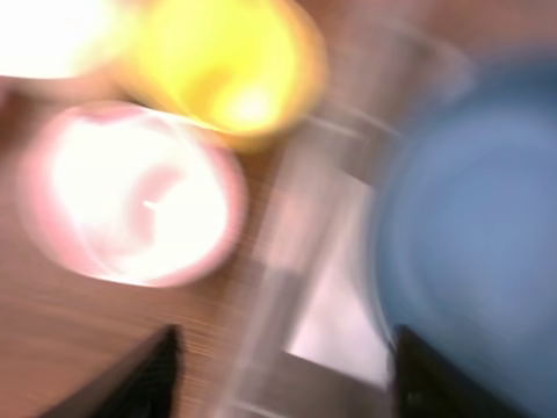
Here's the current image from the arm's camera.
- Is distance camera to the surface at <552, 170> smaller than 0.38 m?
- Yep.
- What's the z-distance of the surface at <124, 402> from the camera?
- About 0.066 m.
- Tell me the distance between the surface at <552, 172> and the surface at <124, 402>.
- About 0.266 m.
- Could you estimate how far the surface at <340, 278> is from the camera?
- About 0.251 m.
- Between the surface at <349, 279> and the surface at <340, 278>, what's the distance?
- About 0.006 m.
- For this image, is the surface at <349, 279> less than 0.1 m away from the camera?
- Nope.
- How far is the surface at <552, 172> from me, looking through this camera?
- About 0.231 m.
